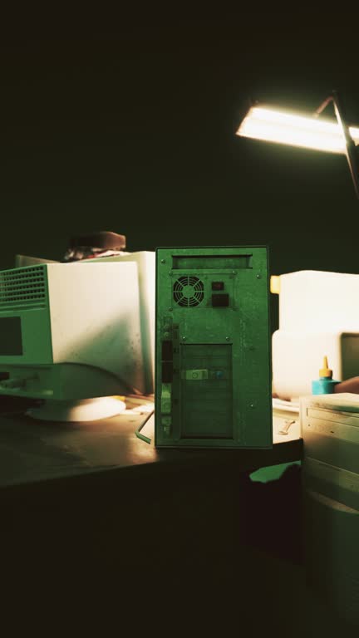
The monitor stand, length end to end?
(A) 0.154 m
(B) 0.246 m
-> (B) 0.246 m
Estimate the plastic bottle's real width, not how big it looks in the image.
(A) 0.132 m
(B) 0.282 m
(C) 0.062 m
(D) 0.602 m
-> (C) 0.062 m
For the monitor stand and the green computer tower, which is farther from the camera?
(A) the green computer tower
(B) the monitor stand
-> (B) the monitor stand
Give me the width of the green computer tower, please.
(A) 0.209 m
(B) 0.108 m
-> (A) 0.209 m
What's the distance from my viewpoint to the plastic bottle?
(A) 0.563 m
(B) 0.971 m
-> (B) 0.971 m
